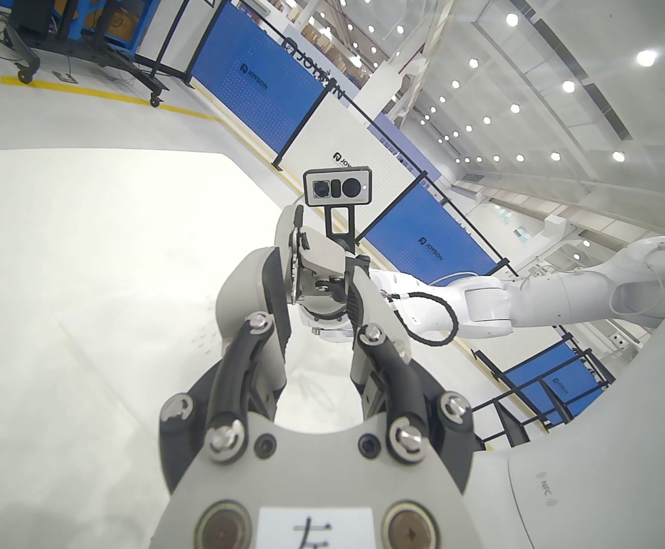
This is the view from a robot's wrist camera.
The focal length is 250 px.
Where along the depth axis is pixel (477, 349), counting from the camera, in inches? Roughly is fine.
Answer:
Its depth is about 158 in.
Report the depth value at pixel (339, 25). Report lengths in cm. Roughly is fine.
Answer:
Roughly 555 cm from the viewpoint.
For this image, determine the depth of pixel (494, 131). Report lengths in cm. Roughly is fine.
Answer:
The camera is 530 cm from pixel (494, 131).
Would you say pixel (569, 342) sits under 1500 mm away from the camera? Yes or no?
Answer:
no
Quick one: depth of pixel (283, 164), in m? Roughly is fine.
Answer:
Somewhere near 3.17 m.
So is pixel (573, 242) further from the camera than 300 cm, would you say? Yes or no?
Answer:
yes
